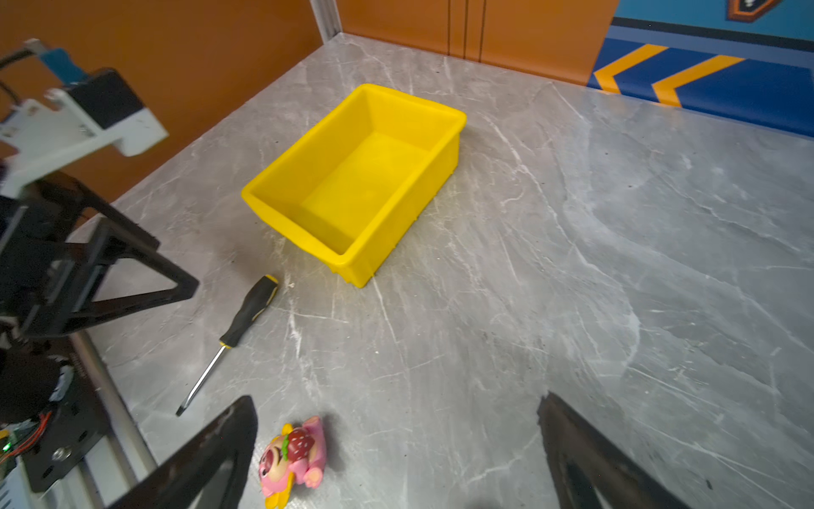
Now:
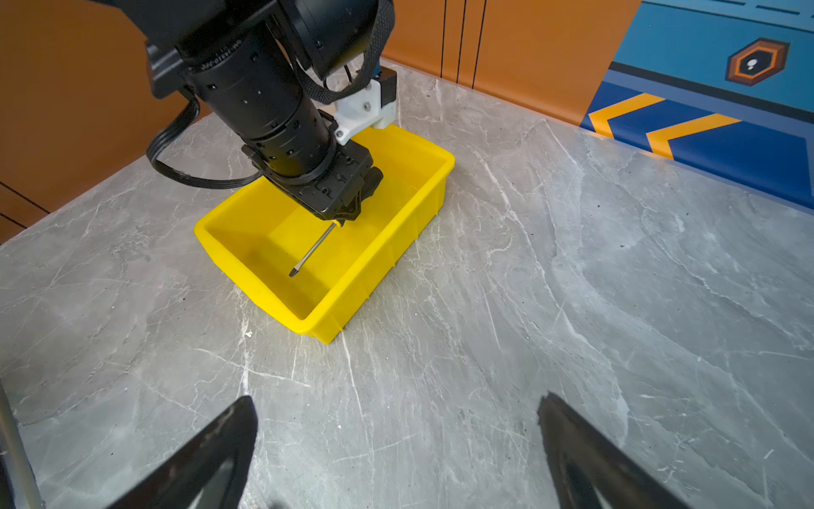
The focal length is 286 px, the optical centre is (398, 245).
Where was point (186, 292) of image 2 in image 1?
[234, 256]
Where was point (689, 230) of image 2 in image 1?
[696, 167]
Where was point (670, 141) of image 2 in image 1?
[677, 89]
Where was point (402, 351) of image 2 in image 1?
[428, 289]
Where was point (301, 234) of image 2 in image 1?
[330, 201]
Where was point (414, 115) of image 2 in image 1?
[425, 90]
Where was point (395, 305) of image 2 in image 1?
[419, 252]
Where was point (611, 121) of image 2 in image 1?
[616, 77]
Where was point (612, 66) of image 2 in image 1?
[613, 22]
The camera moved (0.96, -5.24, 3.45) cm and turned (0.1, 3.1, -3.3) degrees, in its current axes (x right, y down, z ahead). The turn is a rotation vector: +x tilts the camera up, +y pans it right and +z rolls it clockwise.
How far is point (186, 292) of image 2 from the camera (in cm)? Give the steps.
Same point in image 1: (234, 256)
Lens distortion: small
Corrected for the turn = (234, 256) rotated by (-0.1, -3.1, 3.3) degrees = (212, 247)
Disparity in y = 247 - 292 = -45 px
Pixels from centre = 247 - 245 = 2 px
Depth = (focal length * move down - pixels from centre * move ahead) / disparity = (286 * (-5.24) - 2 * 3.45) / (-45) = (-1498.64 - 6.9) / (-45) = -1505.54 / (-45) = 33.5 cm
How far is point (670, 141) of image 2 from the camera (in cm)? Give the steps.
Same point in image 1: (677, 89)
Lens distortion: small, but non-square pixels can throw off triangulation
Depth ≈ 41.3 cm
